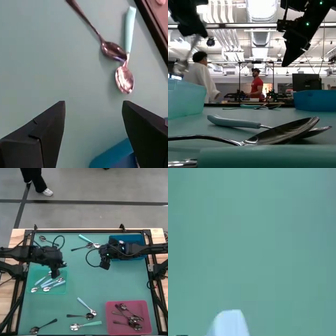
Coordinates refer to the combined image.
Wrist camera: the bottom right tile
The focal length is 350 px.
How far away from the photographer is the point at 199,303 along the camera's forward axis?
12.65 inches

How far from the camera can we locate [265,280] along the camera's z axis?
0.355 metres

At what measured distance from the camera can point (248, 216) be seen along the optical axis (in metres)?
0.388

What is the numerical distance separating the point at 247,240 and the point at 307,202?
0.092 meters

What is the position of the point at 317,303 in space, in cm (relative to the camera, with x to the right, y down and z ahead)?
(6.2, 5.1, 36.0)

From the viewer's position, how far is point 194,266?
1.109 ft

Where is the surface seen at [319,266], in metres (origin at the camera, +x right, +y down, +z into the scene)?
(0.067, 0.017, 0.382)

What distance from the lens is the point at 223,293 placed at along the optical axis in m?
0.334

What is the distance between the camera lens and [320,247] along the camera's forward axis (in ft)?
1.296

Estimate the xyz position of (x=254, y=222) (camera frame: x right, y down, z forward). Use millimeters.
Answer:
(0, -31, 386)

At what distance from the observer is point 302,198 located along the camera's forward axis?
0.422 meters

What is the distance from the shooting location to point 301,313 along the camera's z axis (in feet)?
1.142

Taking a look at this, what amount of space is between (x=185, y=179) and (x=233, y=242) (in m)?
0.092

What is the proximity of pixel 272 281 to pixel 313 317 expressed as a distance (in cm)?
5.2

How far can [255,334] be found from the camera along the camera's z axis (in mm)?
323

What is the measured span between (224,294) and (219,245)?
2.13 inches
